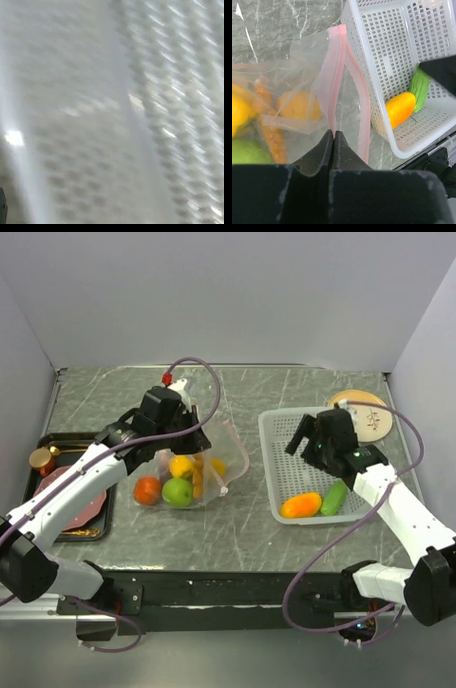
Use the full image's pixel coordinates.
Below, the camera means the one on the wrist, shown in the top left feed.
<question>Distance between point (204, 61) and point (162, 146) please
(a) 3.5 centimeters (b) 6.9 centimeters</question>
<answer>(b)</answer>
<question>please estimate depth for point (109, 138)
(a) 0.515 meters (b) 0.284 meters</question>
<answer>(b)</answer>
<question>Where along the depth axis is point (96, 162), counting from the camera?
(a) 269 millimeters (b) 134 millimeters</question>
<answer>(a)</answer>
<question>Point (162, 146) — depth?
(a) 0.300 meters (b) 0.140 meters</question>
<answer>(a)</answer>
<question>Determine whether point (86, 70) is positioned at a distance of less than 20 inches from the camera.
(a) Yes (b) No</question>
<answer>(a)</answer>
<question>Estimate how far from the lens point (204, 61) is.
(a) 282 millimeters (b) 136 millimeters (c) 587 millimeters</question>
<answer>(a)</answer>
